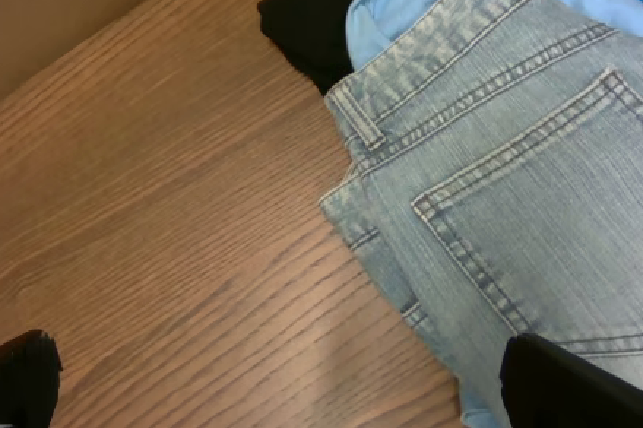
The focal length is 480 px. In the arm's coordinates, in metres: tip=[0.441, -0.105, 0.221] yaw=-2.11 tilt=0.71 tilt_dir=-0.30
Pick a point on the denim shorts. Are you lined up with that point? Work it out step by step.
Denim shorts: at (538, 206)
Spot straight below the gripper: (351, 324)
Offset right in the picture ≈ 0.106 m
Offset up in the picture ≈ 0.064 m
Picture right, in the arm's axes = (cos(yaw), sin(yaw)) = (cos(-2.11), sin(-2.11)) = (-0.513, -0.858)
Picture up, in the arm's axes = (-sin(yaw), cos(yaw)) = (0.858, -0.513)
Move = offset right × picture right + offset up × picture up = 0.106 × (-0.513, -0.858) + 0.064 × (0.858, -0.513) = (0.001, -0.124) m
New position = tip + move = (0.441, -0.105) + (0.001, -0.124) = (0.442, -0.229) m
Length of the move = √(0.001² + (-0.124)²) = 0.124 m
Lined up (within 0.02 m)? 0.124 ≥ 0.02, so no
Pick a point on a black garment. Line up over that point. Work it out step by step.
Black garment: at (304, 10)
Spot straight below the gripper: (351, 324)
Offset right in the picture ≈ -0.024 m
Offset up in the picture ≈ 0.217 m
Picture right, in the arm's axes = (cos(yaw), sin(yaw)) = (cos(-2.11), sin(-2.11)) = (-0.513, -0.858)
Picture up, in the arm's axes = (-sin(yaw), cos(yaw)) = (0.858, -0.513)
Move = offset right × picture right + offset up × picture up = -0.024 × (-0.513, -0.858) + 0.217 × (0.858, -0.513) = (0.198, -0.091) m
New position = tip + move = (0.441, -0.105) + (0.198, -0.091) = (0.639, -0.196) m
Length of the move = √(0.198² + (-0.091)²) = 0.218 m
Lined up before the move (within 0.02 m)? 0.218 ≥ 0.02, so no
